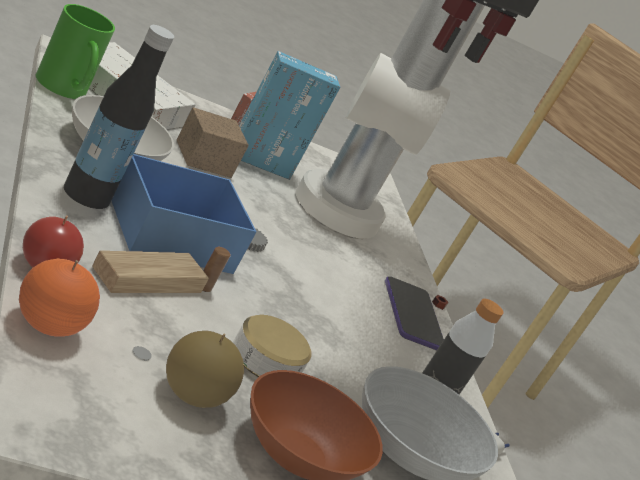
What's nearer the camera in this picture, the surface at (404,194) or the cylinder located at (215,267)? The cylinder located at (215,267)
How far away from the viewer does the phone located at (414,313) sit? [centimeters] 158 centimetres
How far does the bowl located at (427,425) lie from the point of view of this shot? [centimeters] 135 centimetres
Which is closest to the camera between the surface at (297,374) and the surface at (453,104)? The surface at (297,374)
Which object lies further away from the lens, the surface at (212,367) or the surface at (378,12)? The surface at (378,12)
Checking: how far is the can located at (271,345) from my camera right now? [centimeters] 128 centimetres
